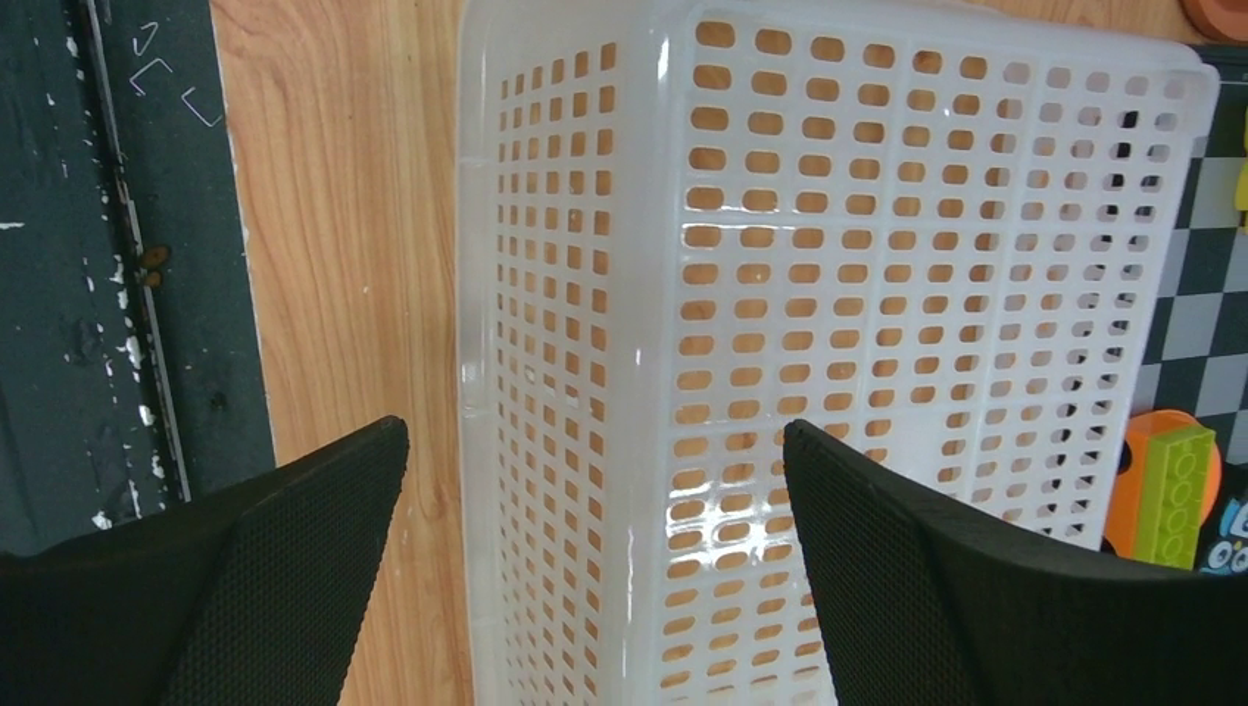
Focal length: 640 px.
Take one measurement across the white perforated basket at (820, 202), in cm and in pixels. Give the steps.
Real size: about 24.7 cm
Opposite edges: (459, 353), (1141, 353)
Size in the image = 1141 - 459 = 682 px
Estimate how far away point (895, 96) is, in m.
0.167
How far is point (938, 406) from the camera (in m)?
0.198
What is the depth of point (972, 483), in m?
0.210
